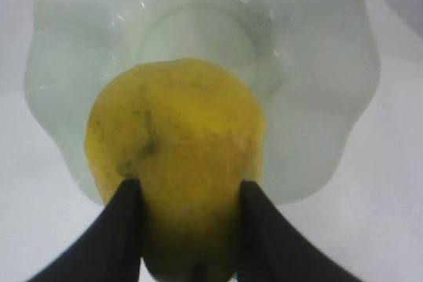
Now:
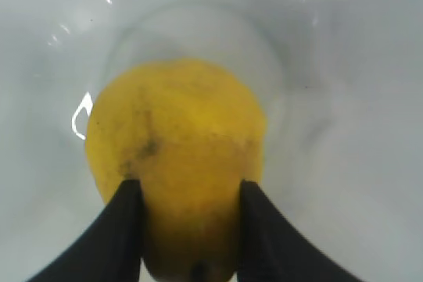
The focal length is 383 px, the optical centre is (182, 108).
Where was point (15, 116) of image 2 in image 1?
[89, 70]
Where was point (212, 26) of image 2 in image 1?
[209, 20]
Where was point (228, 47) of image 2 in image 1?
[220, 33]
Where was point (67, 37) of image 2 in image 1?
[119, 25]
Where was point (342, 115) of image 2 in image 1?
[290, 77]
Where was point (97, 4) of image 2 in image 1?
[138, 4]
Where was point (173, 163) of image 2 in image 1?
moved
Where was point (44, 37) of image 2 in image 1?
[106, 24]
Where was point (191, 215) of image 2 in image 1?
moved
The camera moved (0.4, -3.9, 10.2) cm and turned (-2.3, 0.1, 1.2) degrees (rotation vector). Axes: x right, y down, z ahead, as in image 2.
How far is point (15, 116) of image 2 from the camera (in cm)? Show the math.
Match in image 1: (89, 70)
Lens distortion: small
Without the rotation = (89, 70) rotated by (2.3, -0.1, -1.2) degrees = (87, 56)
Parallax in x = 87 − 15 = 72 px
Pixels from centre = 87 − 182 = -95 px
Depth = (focal length × move right − pixels from centre × move ahead) / parallax = (383 × 0.4 − (-95) × 10.2) / 72 = (153.2 − (-969)) / 72 = 1122.2 / 72 = 15.6 cm
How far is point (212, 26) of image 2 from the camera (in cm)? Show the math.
Match in image 1: (209, 20)
Lens distortion: small
Without the rotation = (209, 20) rotated by (2.3, -0.1, -1.2) degrees = (207, 3)
Parallax in y = 3 − 26 = -23 px
Pixels from centre = 3 − 108 = -105 px
Depth = (focal length × move down − pixels from centre × move ahead) / parallax = (383 × (-3.9) − (-105) × 10.2) / (-23) = (-1493.7 − (-1071)) / (-23) = -422.7 / (-23) = 18.4 cm
